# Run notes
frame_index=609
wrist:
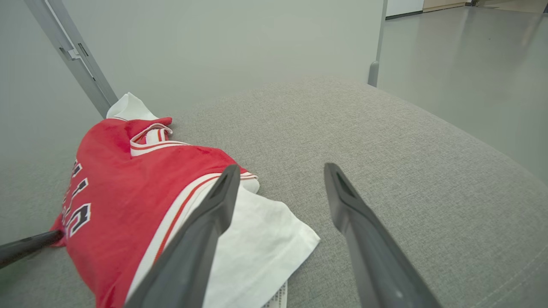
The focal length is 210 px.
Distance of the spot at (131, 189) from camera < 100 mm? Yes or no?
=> no
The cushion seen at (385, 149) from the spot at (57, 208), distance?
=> about 394 mm
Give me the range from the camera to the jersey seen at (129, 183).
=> about 189 mm
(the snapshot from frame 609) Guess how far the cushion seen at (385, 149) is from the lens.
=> about 256 mm
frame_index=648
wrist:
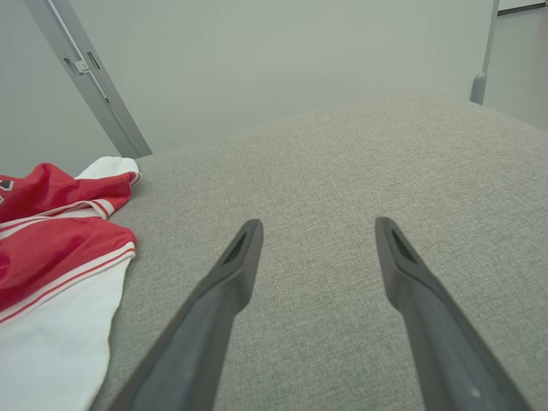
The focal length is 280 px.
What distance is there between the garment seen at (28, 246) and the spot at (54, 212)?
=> about 60 mm
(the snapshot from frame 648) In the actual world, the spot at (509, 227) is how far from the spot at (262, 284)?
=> about 190 mm
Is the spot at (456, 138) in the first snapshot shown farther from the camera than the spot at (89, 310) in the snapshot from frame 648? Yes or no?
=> yes
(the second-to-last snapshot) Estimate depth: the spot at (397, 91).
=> about 1429 mm
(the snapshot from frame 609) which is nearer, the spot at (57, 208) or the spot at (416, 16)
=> the spot at (57, 208)
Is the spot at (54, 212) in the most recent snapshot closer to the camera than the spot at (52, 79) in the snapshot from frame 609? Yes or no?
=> yes
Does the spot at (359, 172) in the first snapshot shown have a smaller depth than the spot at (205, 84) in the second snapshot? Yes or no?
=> yes
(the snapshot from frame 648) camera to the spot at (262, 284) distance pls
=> about 205 mm
